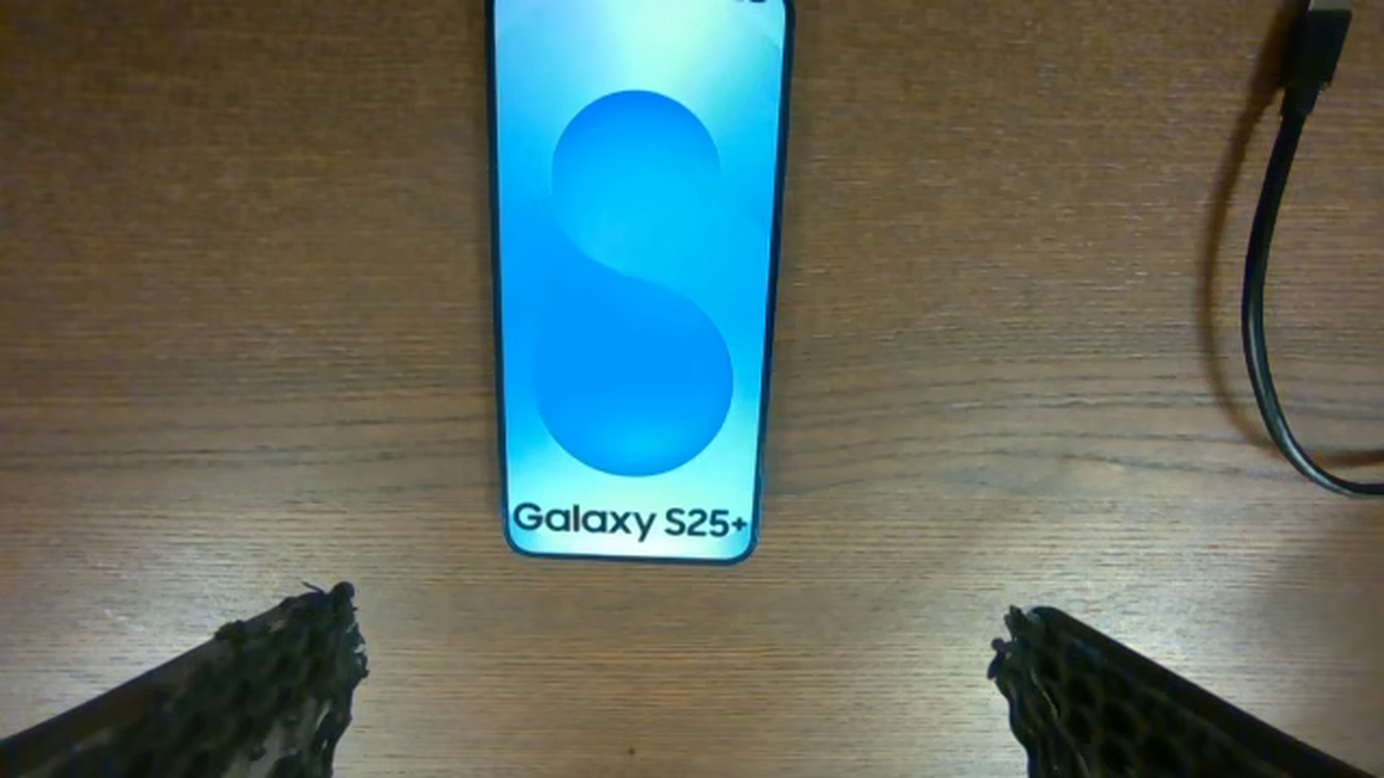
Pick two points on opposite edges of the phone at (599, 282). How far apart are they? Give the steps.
True span ≈ 7.5 cm
Edges: (496, 282), (775, 282)
Apparent span = 775 − 496 = 279 px
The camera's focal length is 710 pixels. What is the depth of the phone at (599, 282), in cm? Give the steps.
Depth = focal length × true span ÷ apparent span = 710 × 7.5 ÷ 279 = 19.1 cm
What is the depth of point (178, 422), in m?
0.205
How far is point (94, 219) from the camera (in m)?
0.190
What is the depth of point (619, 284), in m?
0.190
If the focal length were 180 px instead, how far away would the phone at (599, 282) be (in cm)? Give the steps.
Depth = focal length × true span ÷ apparent span = 180 × 7.5 ÷ 279 = 4.8 cm
